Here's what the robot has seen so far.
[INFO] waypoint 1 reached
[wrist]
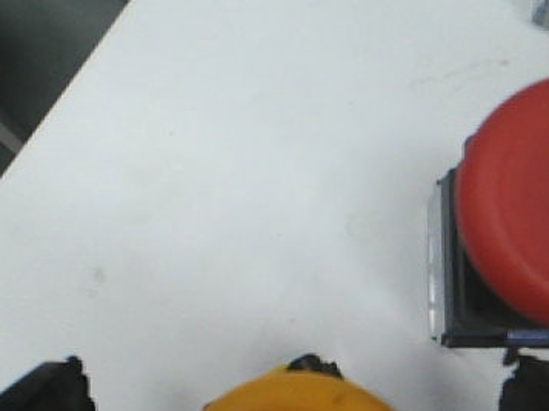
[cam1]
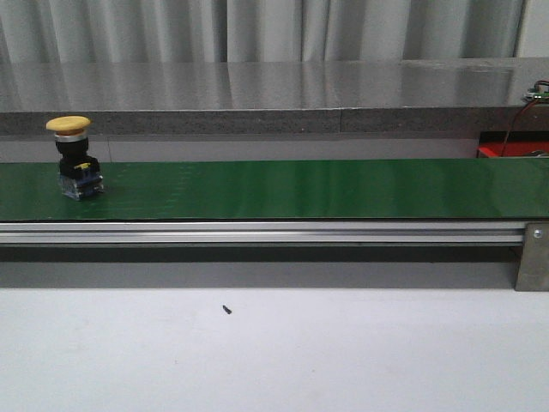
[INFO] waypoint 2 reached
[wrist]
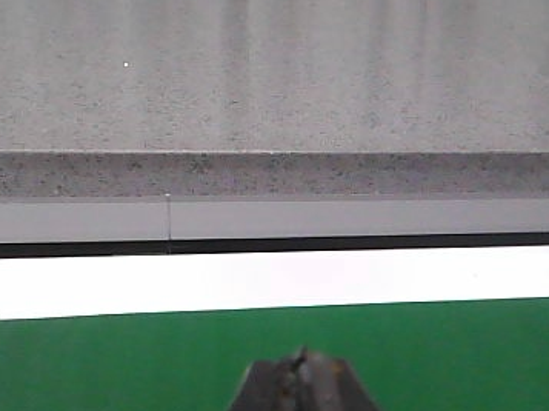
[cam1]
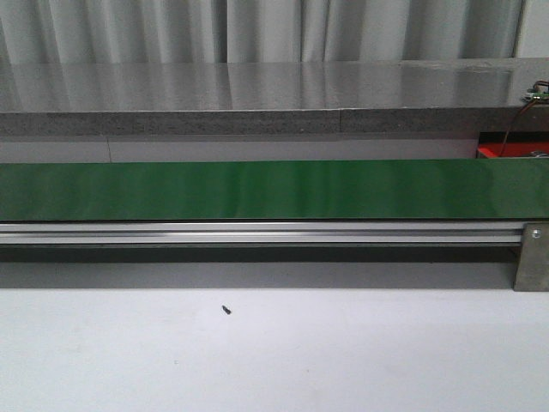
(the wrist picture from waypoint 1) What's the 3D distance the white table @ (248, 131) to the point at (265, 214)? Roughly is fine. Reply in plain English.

The straight-line distance between the white table @ (248, 131) and the point at (265, 214) is 2 centimeters.

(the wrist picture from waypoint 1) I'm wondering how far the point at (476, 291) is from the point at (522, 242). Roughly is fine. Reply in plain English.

A straight line from the point at (522, 242) to the point at (476, 291) would be 4 centimeters long.

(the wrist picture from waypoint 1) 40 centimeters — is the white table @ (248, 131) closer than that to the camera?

Yes.

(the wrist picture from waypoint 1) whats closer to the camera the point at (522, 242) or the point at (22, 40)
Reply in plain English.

Of the point at (522, 242) and the point at (22, 40), the lower depth value goes to the point at (522, 242).

